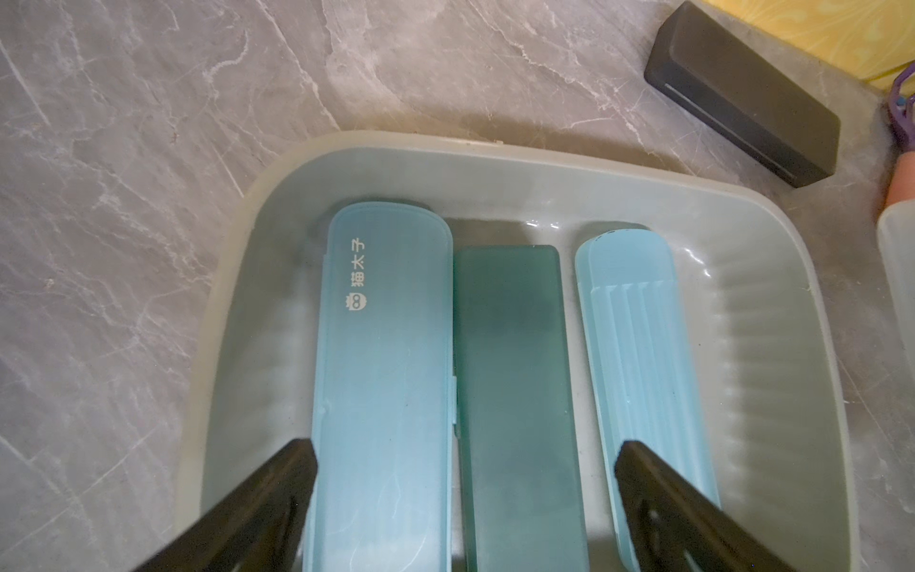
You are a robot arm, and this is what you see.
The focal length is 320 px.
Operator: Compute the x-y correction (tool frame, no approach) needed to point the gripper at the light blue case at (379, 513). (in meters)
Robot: left: 0.042 meters and down: 0.090 meters
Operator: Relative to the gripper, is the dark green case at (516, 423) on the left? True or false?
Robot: false
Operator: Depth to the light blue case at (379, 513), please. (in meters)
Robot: roughly 0.167 meters
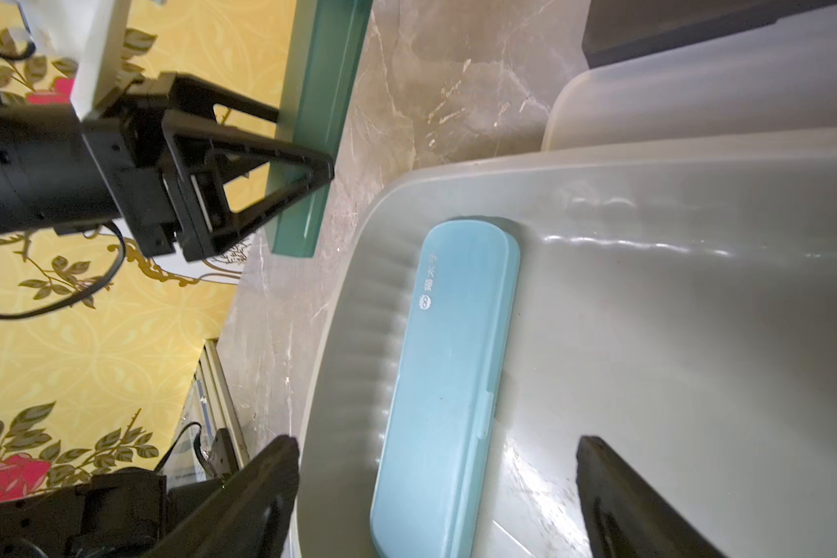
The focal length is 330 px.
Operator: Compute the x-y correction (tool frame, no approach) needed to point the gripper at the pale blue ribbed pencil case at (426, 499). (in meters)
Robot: left: 0.003 meters and down: 0.130 meters
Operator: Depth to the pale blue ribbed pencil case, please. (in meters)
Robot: roughly 0.209 meters
